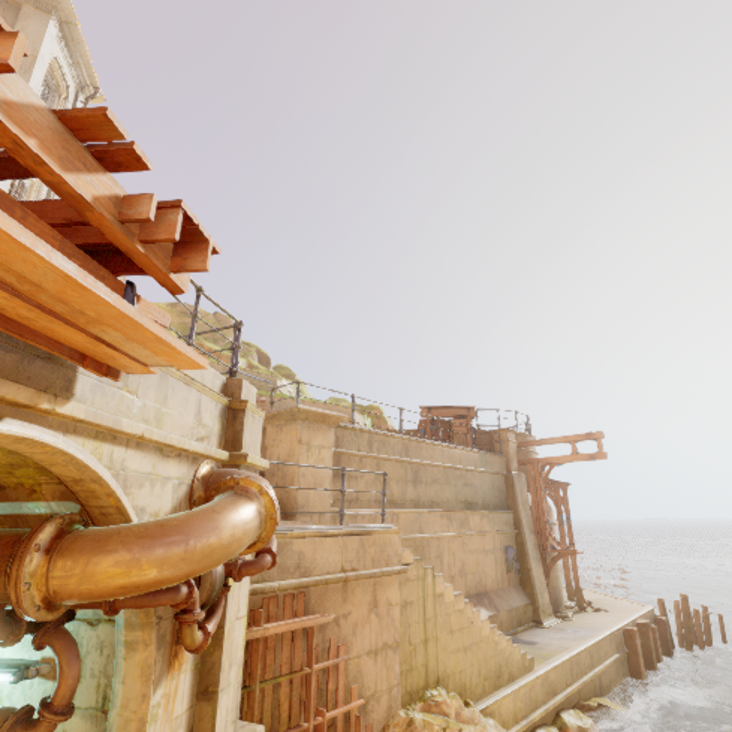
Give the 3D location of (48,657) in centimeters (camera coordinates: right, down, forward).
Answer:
(-279, 257, 453)

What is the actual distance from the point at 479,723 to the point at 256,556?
678cm

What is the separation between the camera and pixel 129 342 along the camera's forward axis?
10.1 feet

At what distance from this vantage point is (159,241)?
295 cm

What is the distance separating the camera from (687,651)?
64.4ft

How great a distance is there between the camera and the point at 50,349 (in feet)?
9.86

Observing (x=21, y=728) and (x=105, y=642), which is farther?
(x=105, y=642)

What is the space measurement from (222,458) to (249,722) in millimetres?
3432

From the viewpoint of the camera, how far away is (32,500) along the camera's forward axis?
4112 millimetres

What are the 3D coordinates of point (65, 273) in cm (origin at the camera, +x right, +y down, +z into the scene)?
(-133, -42, 218)

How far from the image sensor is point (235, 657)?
5725 mm

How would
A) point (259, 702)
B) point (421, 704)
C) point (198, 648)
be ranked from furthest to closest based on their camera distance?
point (421, 704)
point (259, 702)
point (198, 648)

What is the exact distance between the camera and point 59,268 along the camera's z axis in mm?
2143

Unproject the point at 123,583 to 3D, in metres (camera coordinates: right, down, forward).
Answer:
(-1.73, 1.55, 3.62)

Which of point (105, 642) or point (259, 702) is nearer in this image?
point (105, 642)

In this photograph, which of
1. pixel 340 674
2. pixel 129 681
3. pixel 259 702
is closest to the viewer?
pixel 129 681

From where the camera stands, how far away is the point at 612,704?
45.6ft

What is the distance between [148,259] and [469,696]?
10.6 m

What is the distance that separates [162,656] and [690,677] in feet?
74.8

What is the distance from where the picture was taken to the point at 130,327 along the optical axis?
2.79 meters

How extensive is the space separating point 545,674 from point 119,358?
13.1 m

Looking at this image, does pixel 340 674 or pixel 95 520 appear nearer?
pixel 95 520

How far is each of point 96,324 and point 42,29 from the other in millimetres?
16795
